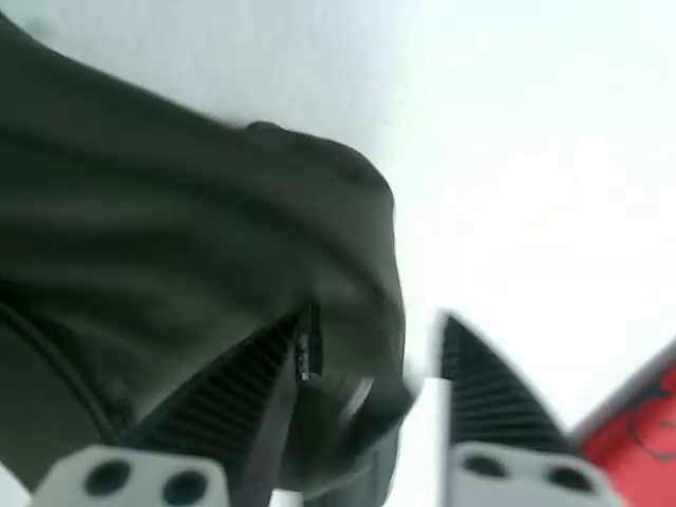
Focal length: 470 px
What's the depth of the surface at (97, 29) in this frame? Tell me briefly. Close to 5.9 in.
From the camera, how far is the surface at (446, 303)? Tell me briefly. The camera is 7.3 in from the surface at (446, 303).
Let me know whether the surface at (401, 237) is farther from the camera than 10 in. No
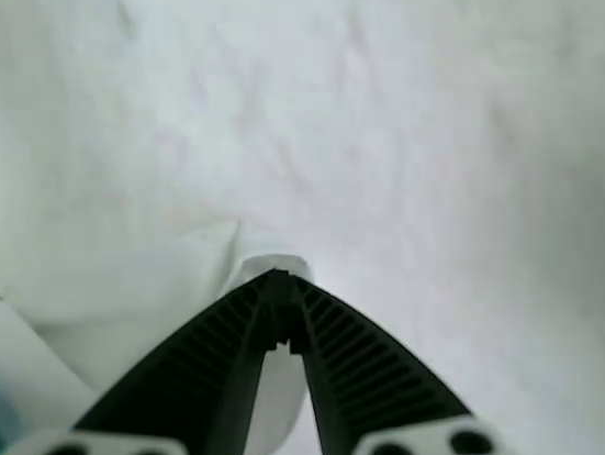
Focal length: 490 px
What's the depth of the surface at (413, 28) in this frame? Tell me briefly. Close to 4.9 in.
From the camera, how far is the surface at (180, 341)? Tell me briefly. The camera is 4.0 in from the surface at (180, 341).
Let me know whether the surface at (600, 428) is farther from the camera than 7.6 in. No
